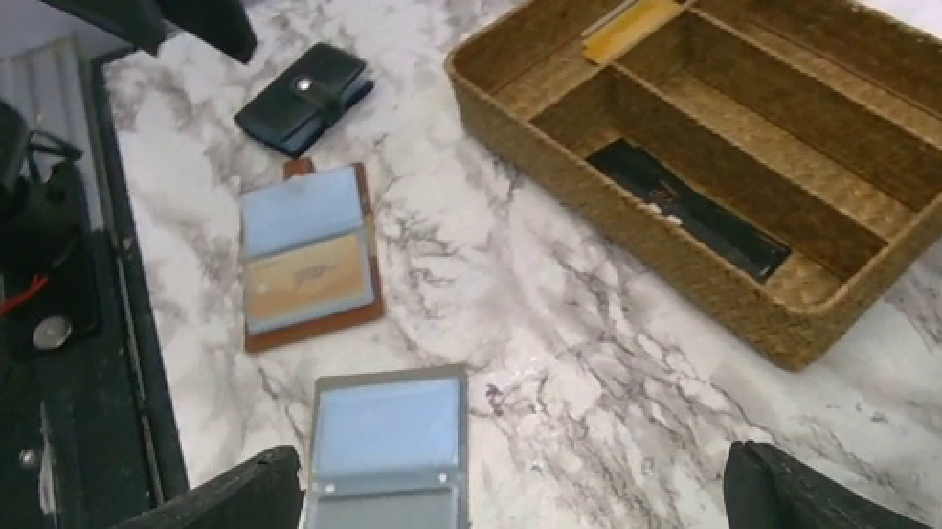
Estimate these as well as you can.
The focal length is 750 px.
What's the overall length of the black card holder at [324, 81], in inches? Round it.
It measures roughly 4 inches.
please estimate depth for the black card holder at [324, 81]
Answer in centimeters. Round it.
64 centimeters from the camera.
